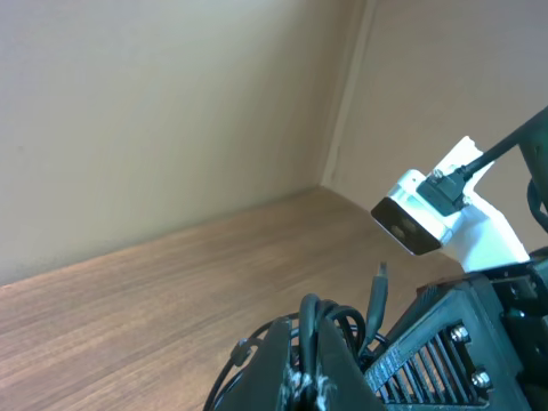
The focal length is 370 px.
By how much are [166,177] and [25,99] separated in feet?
0.813

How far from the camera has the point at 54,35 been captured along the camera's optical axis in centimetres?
49.4

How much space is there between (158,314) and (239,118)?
1.316 ft

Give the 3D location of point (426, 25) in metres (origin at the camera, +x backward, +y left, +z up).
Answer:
(-0.751, -0.322, 0.379)

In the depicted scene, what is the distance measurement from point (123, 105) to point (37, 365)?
37.4 centimetres

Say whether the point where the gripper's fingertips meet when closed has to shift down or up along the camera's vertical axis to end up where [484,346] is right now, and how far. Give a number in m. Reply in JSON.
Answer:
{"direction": "down", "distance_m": 0.029}

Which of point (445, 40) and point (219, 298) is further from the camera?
point (445, 40)

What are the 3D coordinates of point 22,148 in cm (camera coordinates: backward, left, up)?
(-52.8, 33.8, 7.6)

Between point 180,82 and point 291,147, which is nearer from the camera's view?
point 180,82

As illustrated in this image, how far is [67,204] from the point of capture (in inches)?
23.75

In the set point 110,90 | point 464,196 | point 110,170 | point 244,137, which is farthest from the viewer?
point 244,137

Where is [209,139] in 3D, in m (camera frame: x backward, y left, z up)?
(-0.731, 0.123, 0.127)

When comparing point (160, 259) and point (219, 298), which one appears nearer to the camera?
point (219, 298)

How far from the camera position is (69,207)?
607 mm

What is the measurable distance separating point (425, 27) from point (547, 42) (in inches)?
9.33

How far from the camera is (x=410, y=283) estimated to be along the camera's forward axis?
2.358 feet

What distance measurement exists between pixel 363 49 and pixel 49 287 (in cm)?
79.8

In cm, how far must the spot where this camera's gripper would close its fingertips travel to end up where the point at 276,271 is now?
61.0

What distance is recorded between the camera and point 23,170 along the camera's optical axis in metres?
0.541

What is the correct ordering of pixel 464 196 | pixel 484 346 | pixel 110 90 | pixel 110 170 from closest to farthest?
1. pixel 484 346
2. pixel 464 196
3. pixel 110 90
4. pixel 110 170

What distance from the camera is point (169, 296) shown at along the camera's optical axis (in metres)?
0.603

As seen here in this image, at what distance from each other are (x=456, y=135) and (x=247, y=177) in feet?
1.525

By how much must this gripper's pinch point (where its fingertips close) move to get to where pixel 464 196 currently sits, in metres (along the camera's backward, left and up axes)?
(-0.093, -0.093, 0.039)

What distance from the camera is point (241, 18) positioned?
0.660 m

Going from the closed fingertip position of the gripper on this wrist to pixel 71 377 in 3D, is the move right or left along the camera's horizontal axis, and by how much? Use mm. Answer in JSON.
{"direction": "left", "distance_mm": 251}

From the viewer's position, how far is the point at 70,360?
0.485m

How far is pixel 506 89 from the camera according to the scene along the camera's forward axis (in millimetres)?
665
